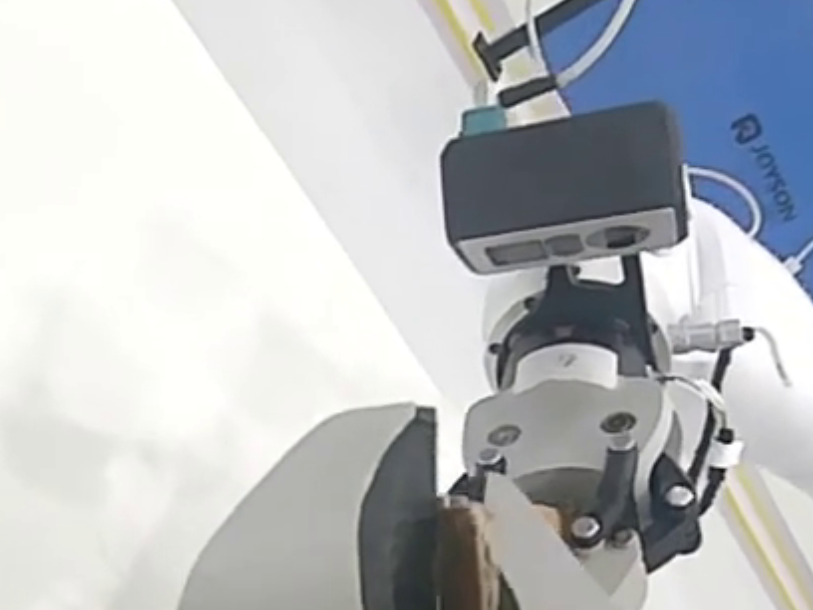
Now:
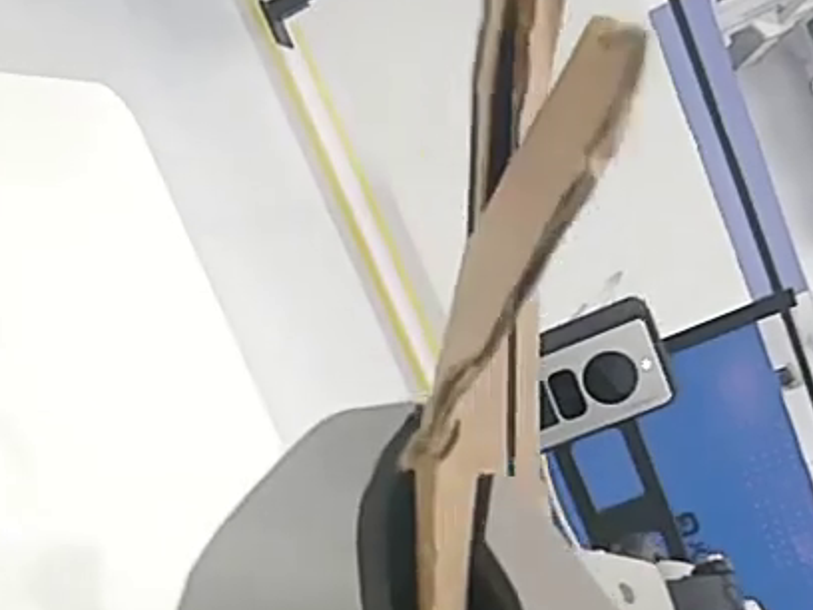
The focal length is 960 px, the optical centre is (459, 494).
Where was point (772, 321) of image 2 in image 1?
out of view
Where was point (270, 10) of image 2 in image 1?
out of view
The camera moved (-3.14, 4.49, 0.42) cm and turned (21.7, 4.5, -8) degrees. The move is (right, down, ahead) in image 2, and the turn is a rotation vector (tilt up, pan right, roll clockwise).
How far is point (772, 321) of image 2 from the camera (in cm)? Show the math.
Match in image 1: out of view, so can't triangulate
Depth ≈ 303.7 cm
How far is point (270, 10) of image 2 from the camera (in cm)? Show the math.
Match in image 1: out of view, so can't triangulate
Depth ≈ 297.3 cm
